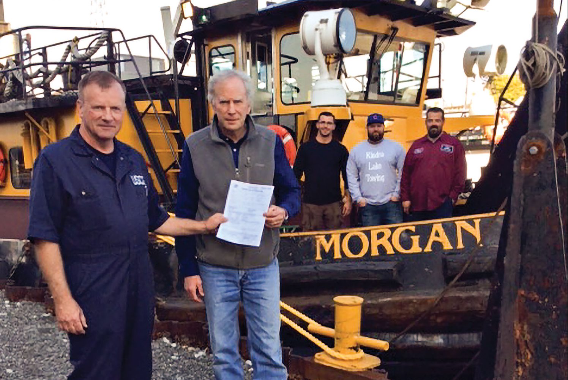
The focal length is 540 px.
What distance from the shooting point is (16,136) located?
6.74m

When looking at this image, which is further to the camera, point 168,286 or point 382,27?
point 382,27

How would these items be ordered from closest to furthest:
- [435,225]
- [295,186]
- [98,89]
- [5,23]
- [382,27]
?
[98,89] < [295,186] < [435,225] < [382,27] < [5,23]

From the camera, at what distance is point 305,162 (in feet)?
14.8

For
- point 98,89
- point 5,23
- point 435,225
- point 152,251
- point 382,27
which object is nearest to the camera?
point 98,89

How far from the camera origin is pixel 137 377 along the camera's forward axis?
2463 millimetres

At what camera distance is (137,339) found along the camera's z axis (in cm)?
242

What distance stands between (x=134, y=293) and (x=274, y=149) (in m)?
0.93

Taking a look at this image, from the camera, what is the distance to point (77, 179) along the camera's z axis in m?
2.21

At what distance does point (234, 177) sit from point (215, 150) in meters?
0.16

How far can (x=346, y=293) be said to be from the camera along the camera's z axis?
358 centimetres

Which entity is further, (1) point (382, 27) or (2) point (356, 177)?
(1) point (382, 27)

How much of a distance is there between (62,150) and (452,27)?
5.30m

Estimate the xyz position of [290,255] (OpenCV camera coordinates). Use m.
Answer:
(0.04, 0.46, 3.77)

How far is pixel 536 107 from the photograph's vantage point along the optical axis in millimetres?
1648

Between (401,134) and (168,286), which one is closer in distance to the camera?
(168,286)

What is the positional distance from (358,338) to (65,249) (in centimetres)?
170

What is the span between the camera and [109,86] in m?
2.26

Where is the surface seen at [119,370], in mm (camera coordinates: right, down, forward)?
(-717, 784, 2355)

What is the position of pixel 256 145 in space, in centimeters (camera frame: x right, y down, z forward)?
(-13, -21, 257)

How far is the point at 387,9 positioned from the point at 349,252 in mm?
2857

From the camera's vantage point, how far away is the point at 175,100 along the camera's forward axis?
5773 millimetres

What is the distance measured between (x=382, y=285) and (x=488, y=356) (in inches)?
61.7
